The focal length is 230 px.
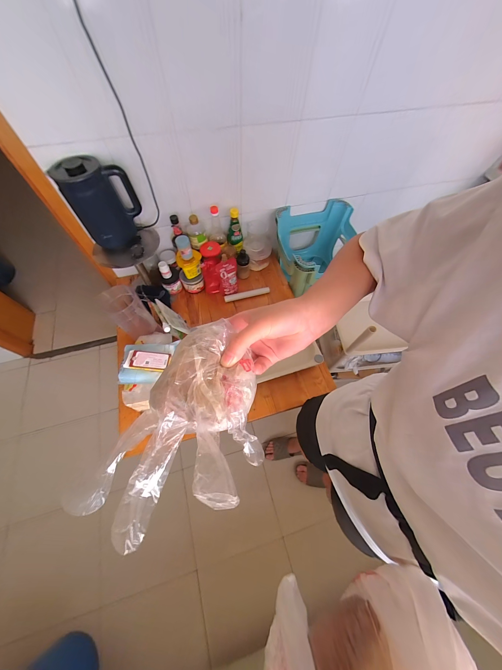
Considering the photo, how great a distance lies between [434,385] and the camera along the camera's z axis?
0.231 meters

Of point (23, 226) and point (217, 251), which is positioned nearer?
point (217, 251)

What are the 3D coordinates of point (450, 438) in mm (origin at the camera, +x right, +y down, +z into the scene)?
(186, 96, 216)

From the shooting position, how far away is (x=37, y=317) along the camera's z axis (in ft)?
4.916

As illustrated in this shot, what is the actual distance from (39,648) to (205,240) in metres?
1.736

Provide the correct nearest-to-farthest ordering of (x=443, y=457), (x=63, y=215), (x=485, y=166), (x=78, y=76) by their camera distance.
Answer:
(x=443, y=457) → (x=78, y=76) → (x=63, y=215) → (x=485, y=166)

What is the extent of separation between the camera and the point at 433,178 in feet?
4.087

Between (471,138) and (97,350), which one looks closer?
(471,138)

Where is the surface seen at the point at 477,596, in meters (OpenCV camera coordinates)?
(0.199, 0.229, 0.203)

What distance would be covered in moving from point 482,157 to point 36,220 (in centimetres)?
266.0

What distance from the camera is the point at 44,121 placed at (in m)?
0.604

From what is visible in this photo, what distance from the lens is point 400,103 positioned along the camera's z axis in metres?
0.817

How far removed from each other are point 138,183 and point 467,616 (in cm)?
110.4

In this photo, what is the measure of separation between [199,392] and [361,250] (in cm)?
29.7

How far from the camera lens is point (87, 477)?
1.629 m

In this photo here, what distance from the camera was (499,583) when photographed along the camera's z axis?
0.193 m

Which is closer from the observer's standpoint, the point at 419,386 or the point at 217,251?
the point at 419,386

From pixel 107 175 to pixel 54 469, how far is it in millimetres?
1841

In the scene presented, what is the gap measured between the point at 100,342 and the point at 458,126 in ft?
6.920

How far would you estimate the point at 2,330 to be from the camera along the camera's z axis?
1.263 metres

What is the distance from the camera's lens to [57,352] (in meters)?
1.416

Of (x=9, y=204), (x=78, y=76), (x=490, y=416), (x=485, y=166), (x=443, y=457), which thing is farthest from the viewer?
(x=9, y=204)

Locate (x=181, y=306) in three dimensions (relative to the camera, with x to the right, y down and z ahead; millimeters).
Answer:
(-298, -121, 990)
